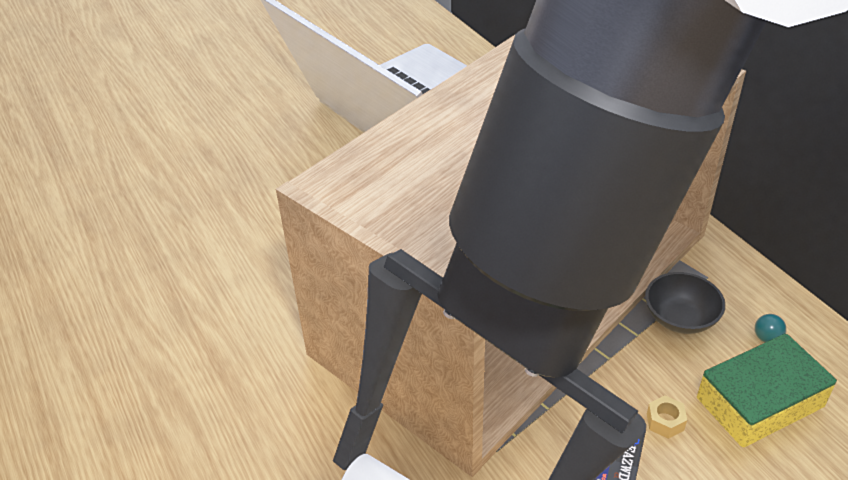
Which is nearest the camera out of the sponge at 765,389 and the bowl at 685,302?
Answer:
The sponge.
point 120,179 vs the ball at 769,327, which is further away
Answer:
Point 120,179.
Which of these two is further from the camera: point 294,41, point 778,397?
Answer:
Point 294,41.
